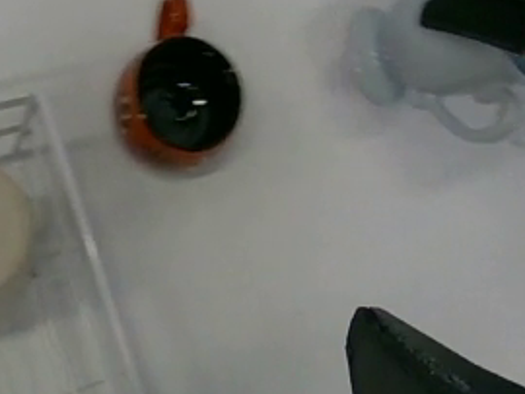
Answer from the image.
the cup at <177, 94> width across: 2.9 inches
